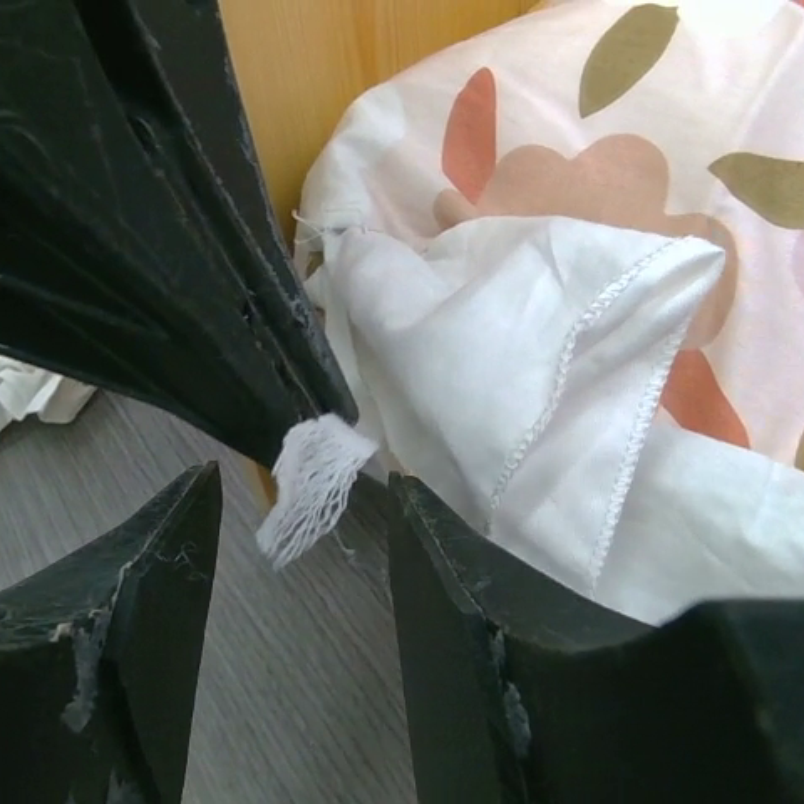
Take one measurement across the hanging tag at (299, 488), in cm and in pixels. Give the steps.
Physical span: about 1.3 cm
Edge pixels: (272, 473), (343, 512)
Span in pixels = sqrt((343 - 272)^2 + (512 - 473)^2) = 81 px
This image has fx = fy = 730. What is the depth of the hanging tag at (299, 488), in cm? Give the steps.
Depth = focal length * physical span / span in pixels = 730 * 1.3 / 81 = 11.7 cm
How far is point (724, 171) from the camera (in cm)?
16.3
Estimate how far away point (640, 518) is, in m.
0.15
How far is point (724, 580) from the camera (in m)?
0.14
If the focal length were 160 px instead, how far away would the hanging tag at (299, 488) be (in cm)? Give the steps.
Depth = focal length * physical span / span in pixels = 160 * 1.3 / 81 = 2.6 cm
